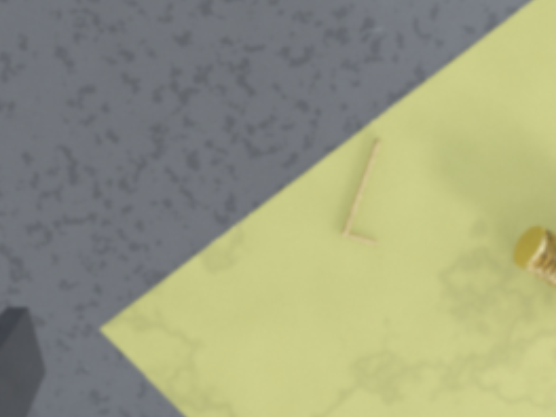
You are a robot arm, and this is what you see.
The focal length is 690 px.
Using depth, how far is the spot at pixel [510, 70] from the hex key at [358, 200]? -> About 82 millimetres.
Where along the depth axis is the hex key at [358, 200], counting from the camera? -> The hex key at [358, 200] sits about 287 millimetres away.
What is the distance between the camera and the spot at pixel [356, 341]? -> 309 millimetres from the camera.
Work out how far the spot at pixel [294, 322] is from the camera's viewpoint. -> I'd estimate 305 millimetres.
